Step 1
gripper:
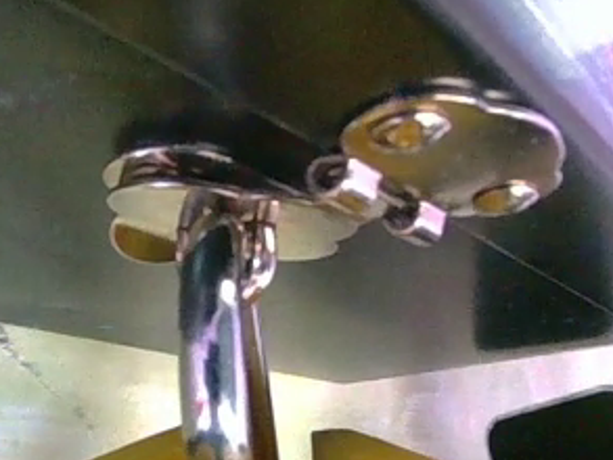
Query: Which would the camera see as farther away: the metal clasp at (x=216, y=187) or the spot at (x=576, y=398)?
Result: the spot at (x=576, y=398)
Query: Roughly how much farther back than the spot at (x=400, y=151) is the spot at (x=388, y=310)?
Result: 6.9 cm
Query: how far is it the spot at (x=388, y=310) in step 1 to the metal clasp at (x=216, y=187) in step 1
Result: 7.2 cm
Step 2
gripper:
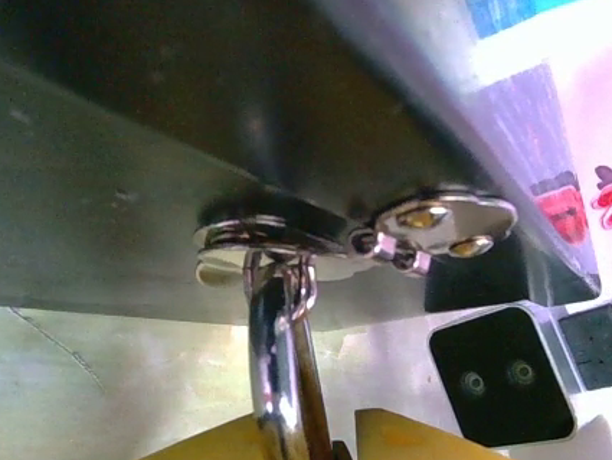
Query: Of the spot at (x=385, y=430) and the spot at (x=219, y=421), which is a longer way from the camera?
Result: the spot at (x=219, y=421)
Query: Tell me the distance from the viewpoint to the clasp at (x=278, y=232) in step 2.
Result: 6.6 cm
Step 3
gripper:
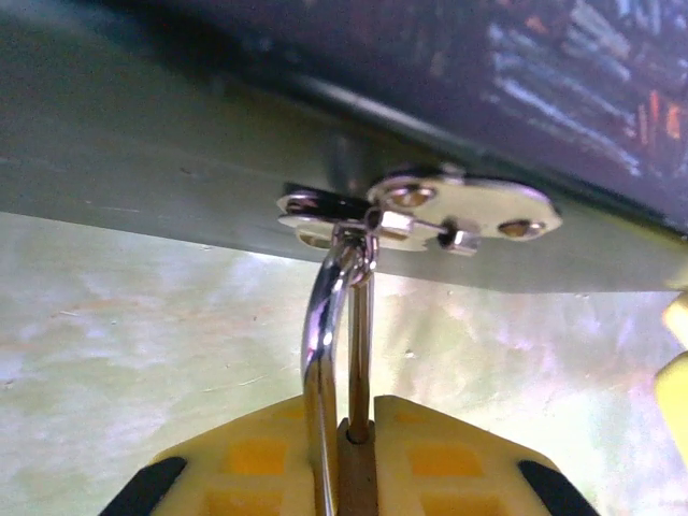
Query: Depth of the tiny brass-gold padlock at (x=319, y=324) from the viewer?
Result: 5.1 cm
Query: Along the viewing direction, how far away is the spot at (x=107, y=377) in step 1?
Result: 13.4 cm
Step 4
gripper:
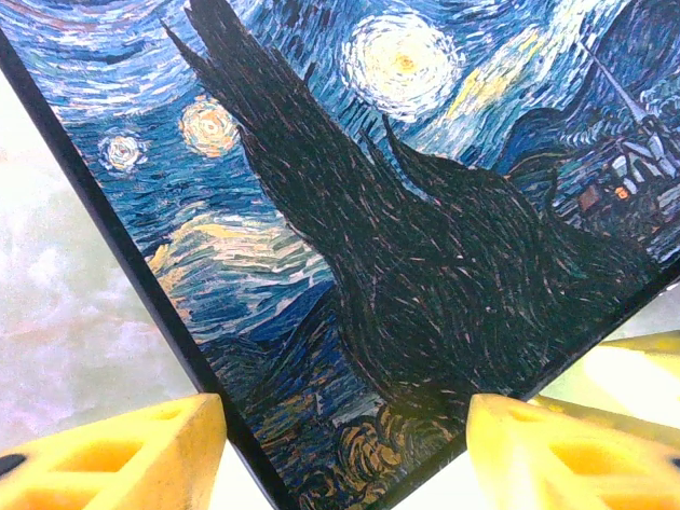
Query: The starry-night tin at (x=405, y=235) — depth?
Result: 10.5 cm
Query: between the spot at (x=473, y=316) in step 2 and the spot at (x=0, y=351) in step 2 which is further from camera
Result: the spot at (x=473, y=316) in step 2
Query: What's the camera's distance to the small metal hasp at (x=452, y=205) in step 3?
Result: 4.7 cm
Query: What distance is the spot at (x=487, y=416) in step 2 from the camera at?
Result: 18.0 cm
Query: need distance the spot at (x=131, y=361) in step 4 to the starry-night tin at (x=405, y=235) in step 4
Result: 13.2 cm
